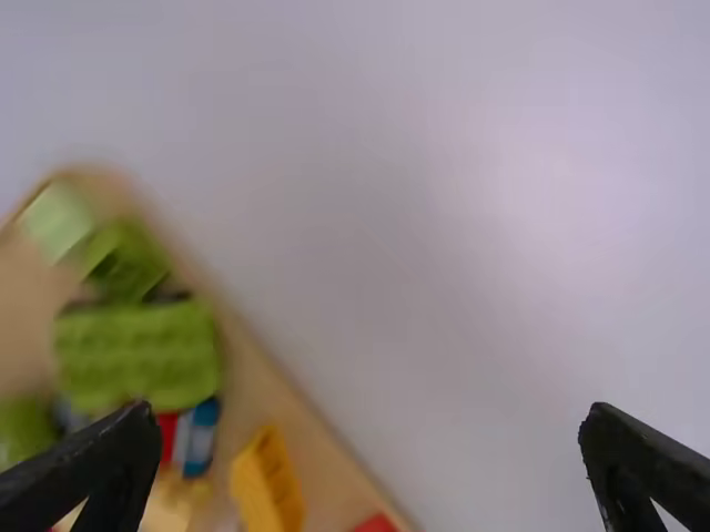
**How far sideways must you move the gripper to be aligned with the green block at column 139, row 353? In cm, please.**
11.9 to the left

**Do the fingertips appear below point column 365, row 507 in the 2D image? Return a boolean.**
False

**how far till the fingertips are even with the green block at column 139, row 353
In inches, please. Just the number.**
4.5

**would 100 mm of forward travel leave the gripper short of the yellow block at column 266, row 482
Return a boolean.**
False

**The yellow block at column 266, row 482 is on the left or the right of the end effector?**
left

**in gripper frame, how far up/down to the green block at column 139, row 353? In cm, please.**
6.6 down

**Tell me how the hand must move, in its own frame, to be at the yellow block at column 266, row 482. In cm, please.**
5.2 to the left, then 12.9 down, then 8.5 forward

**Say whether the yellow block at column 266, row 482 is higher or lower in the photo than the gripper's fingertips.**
Lower

